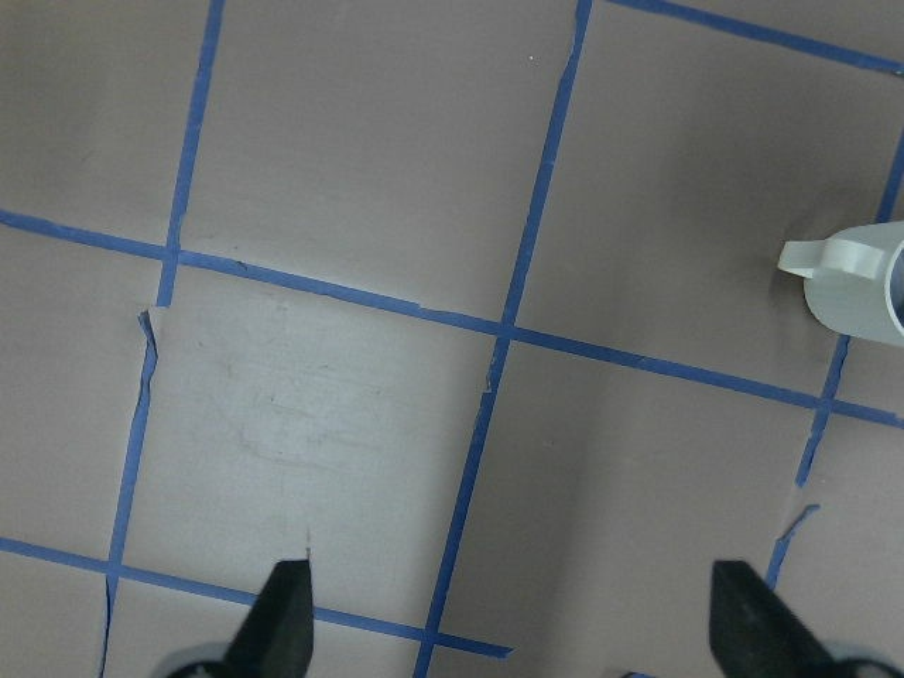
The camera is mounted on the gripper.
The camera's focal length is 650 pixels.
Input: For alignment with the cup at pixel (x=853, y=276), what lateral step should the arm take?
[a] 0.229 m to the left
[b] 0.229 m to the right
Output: b
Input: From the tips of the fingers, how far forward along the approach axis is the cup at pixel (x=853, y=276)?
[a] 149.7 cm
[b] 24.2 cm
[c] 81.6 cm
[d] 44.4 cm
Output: b
